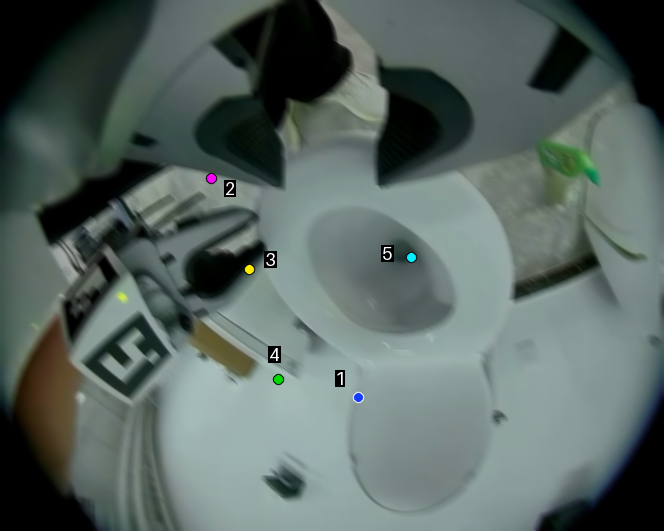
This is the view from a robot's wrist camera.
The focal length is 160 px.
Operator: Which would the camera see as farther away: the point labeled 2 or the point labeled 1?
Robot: the point labeled 2
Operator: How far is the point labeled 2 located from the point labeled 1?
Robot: 1.144 metres
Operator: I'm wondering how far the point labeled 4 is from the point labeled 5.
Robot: 1.163 metres
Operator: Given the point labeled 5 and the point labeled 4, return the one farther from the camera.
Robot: the point labeled 4
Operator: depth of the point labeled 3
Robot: 0.179 metres
